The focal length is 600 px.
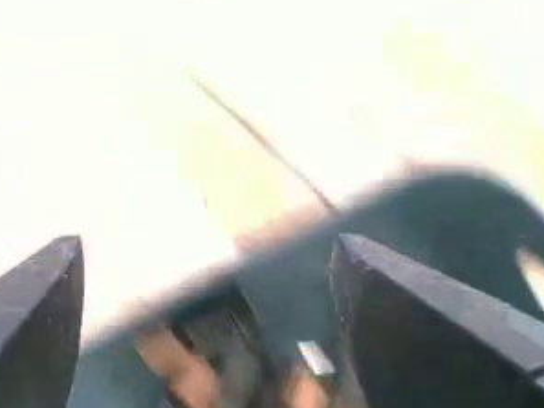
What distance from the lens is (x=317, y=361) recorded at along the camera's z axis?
10.29 inches

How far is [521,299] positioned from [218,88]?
14.0 centimetres

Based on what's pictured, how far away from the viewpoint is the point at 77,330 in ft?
0.315

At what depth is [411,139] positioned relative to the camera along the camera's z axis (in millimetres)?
271

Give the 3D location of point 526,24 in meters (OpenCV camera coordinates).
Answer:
(0.109, -0.079, 0.278)

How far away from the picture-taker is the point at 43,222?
0.251 metres

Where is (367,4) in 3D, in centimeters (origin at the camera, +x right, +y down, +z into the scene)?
(4.1, -8.9, 27.1)

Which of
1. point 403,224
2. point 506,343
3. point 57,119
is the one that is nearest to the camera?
point 506,343

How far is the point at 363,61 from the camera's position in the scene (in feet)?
0.885

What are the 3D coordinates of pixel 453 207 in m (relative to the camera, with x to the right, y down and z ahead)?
(0.056, 0.001, 0.205)

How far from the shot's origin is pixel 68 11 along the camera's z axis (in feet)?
0.836

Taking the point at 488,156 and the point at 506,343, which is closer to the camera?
the point at 506,343

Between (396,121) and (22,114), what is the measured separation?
16.5 centimetres

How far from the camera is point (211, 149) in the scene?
0.855 ft

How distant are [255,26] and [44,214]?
0.126 meters

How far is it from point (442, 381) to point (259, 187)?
18.7 cm

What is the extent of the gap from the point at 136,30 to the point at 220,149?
6.6cm

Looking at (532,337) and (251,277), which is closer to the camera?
(532,337)

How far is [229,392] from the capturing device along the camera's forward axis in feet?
0.844

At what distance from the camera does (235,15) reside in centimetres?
26.4

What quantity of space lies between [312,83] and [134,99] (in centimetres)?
7.9

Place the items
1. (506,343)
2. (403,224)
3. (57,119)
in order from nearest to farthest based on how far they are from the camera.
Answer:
(506,343) < (403,224) < (57,119)
